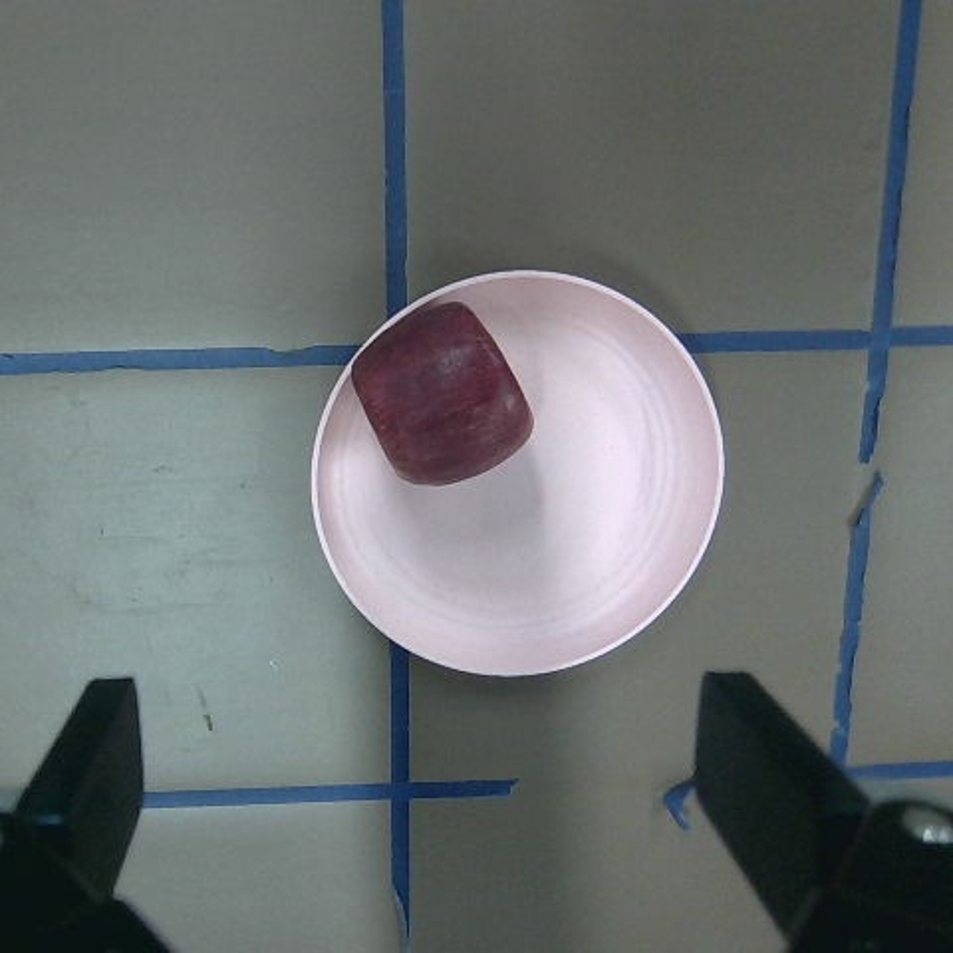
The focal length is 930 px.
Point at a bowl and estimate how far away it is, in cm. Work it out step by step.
Location: (525, 566)
Opposite edges: (518, 271), (518, 674)
Span in pixels = 674 - 271 = 403 px
Real span ≈ 19.7 cm
Depth = focal length · real span / span in pixels = 930 · 19.7 / 403 = 45.5 cm
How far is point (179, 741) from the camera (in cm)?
49.4
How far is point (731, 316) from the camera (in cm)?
45.3
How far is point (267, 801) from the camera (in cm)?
50.3
